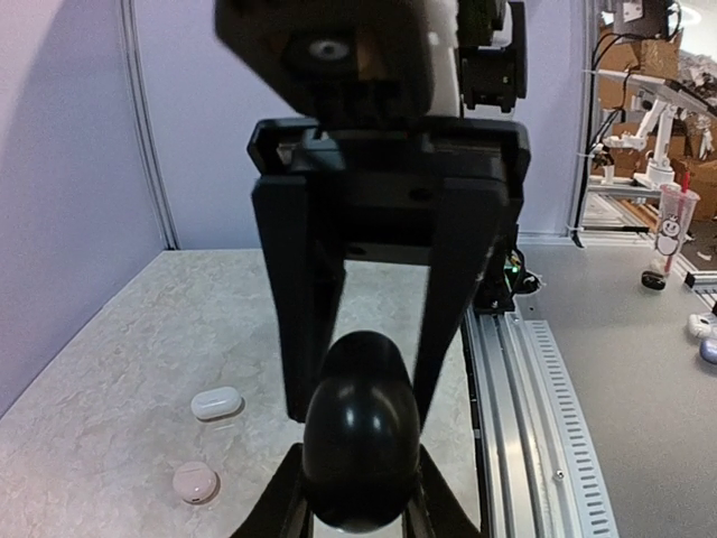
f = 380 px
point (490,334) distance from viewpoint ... 54.2 cm
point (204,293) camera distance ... 71.1 cm
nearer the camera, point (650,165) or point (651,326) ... point (651,326)
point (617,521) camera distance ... 25.5 cm
